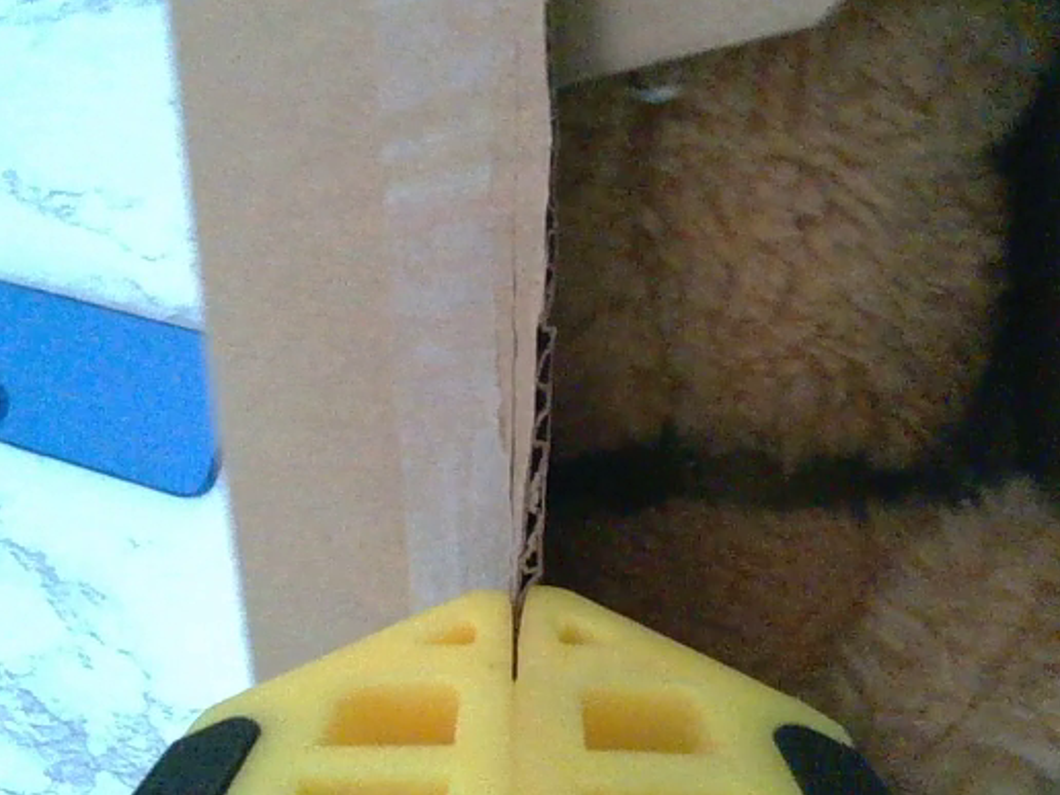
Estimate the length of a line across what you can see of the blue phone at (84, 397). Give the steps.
Real size ≈ 7.0 cm
Edge pixels: (66, 461), (111, 310)
Apparent size = √((111 − 66)² + (461 − 310)²) = 158 px
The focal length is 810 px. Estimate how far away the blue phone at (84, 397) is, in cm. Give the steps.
Distance from the camera = focal length × real size ÷ apparent size = 810 × 7.0 ÷ 158 = 35.9 cm
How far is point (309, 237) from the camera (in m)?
0.114
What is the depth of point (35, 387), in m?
0.362
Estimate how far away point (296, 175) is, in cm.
11.3
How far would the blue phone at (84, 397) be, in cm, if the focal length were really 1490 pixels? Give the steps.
Distance from the camera = focal length × real size ÷ apparent size = 1490 × 7.0 ÷ 158 = 66.0 cm
